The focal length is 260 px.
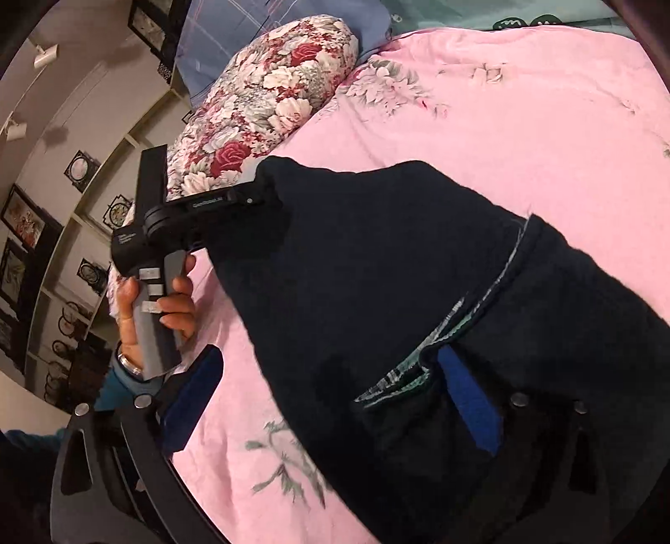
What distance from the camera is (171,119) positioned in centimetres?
168.3

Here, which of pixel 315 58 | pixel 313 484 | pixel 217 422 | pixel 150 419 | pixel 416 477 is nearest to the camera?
pixel 150 419

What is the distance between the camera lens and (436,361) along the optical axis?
0.101 metres

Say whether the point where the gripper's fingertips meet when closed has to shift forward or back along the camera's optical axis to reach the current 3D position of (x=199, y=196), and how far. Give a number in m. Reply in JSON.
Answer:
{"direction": "forward", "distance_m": 0.051}

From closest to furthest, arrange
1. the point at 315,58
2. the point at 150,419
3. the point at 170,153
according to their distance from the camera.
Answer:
the point at 150,419 < the point at 315,58 < the point at 170,153

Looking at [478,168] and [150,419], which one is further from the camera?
[478,168]

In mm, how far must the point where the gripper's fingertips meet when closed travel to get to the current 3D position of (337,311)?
23

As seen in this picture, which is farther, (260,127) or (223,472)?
(260,127)

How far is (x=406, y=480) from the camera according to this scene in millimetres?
82

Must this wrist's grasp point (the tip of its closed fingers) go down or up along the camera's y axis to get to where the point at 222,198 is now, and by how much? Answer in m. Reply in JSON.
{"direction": "up", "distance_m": 0.097}

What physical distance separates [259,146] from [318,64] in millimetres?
216

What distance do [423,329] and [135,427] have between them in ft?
0.399

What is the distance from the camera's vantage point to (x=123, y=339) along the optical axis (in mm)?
186

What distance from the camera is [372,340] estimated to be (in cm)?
12.7

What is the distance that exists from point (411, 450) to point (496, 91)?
1.055 ft

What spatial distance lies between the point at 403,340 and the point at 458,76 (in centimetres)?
32.2

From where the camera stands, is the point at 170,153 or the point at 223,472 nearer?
the point at 223,472

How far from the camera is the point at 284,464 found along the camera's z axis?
0.395 ft

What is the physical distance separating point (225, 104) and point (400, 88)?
37.2 cm

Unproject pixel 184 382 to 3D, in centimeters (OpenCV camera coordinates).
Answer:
(-5.3, 3.9, 7.6)

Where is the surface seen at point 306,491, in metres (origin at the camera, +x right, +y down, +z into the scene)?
(-0.014, 0.121, 0.104)

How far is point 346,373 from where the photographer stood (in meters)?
0.126

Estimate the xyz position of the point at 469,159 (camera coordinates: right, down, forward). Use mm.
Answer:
(112, -93, 174)

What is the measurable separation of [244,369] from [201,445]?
7.8 centimetres

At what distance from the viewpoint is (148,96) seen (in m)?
1.365

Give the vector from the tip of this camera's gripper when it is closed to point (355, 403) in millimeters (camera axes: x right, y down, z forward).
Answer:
(11, 28, -14)

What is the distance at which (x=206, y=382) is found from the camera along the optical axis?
8.9 centimetres
